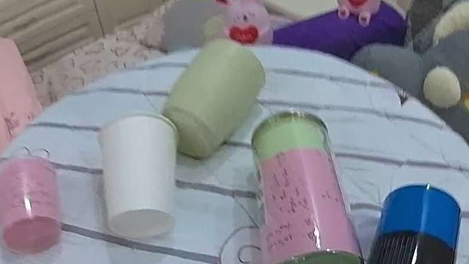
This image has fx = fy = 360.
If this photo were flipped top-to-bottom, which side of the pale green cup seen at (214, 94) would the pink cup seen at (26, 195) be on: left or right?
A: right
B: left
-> B
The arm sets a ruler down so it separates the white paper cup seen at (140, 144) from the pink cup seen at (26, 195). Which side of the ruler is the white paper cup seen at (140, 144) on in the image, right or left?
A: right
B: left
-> A
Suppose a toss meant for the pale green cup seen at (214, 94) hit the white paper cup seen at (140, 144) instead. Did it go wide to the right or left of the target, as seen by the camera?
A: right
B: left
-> B
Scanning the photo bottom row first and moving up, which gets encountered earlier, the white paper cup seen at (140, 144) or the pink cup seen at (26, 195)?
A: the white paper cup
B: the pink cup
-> B
